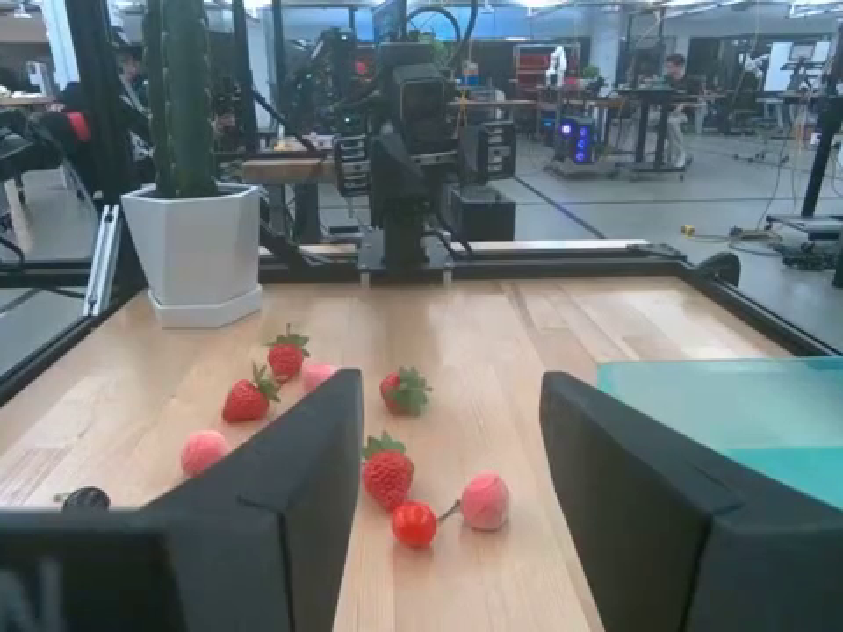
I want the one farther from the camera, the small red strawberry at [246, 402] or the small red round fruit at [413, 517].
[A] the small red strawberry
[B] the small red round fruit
A
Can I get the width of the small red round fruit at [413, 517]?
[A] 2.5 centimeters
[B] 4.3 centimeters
A
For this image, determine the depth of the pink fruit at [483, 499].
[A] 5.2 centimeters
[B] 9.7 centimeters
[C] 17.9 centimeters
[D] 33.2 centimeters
D
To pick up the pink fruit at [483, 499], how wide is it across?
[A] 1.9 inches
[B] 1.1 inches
B
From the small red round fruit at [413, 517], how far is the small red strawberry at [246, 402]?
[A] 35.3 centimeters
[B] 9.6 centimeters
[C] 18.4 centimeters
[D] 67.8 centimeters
C
